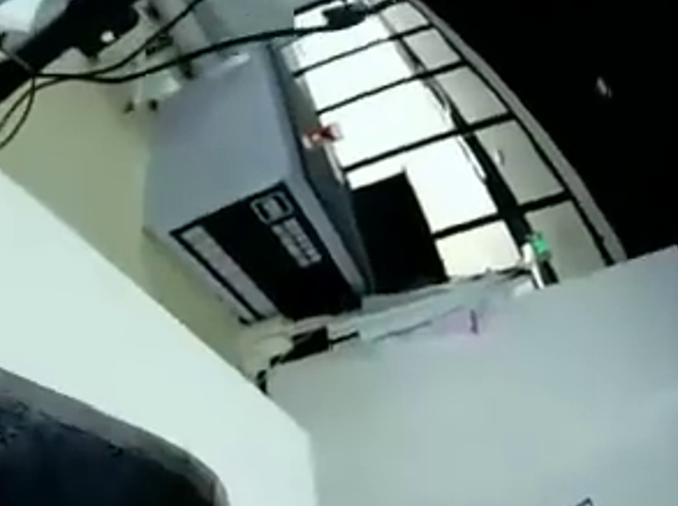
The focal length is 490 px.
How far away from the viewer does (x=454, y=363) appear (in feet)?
7.93

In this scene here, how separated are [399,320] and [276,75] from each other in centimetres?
134.4

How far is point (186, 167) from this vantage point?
2153 millimetres

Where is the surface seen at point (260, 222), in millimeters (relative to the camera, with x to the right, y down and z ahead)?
(-326, -129, 2067)

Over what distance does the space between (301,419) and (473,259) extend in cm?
179.5

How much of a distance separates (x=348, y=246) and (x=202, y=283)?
730mm

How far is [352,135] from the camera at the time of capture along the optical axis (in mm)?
4752

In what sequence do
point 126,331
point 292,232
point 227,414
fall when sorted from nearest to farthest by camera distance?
point 126,331
point 227,414
point 292,232

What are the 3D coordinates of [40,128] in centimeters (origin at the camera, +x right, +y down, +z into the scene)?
(-109.2, -53.9, 160.3)

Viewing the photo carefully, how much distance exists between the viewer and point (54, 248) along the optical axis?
368mm

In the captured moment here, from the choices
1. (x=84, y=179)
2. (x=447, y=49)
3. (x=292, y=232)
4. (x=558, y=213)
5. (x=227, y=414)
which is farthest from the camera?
(x=447, y=49)

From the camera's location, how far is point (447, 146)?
428.7 centimetres

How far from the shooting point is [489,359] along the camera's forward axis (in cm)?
237.2

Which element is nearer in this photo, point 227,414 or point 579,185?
point 227,414

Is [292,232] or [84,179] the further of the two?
[292,232]

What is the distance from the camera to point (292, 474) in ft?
2.31

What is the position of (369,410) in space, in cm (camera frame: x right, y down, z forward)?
(17.3, 79.5, 244.5)

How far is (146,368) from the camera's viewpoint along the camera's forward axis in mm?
440

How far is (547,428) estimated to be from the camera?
215.8cm

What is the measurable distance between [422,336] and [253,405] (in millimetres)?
1925

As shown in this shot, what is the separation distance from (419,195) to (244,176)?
233.7 cm

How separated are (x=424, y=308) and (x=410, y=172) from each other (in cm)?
217.2

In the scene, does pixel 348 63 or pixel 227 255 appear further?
pixel 348 63
